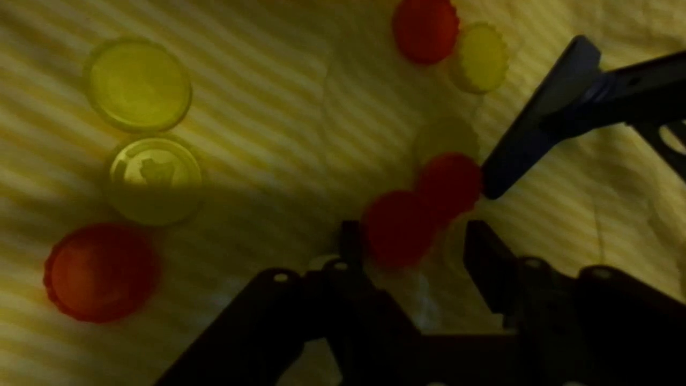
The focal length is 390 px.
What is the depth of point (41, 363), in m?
0.125
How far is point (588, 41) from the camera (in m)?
0.202
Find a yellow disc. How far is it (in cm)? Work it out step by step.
Pixel: (134, 74)
Endpoints: (137, 38), (137, 132)
Size in the image = 132 − 38 = 94 px
True size ≈ 3.2 cm
Distance = focal length × true size ÷ size in the image = 390 × 3.2 ÷ 94 = 13.3 cm
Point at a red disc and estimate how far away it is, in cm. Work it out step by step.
Pixel: (101, 276)
Endpoints: (71, 233), (130, 313)
Size in the image = √((130 − 71)² + (313 − 233)²) = 99 px
True size ≈ 3.2 cm
Distance = focal length × true size ÷ size in the image = 390 × 3.2 ÷ 99 = 12.6 cm
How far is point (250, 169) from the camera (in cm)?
14.9
